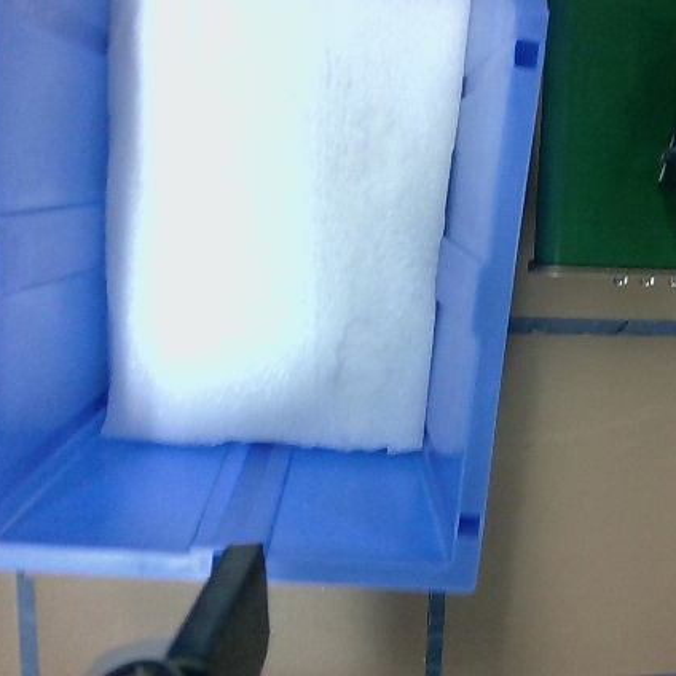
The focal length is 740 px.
Estimate the straight-line distance from the gripper tips to the foam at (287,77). Answer in mm.
Answer:
266 mm
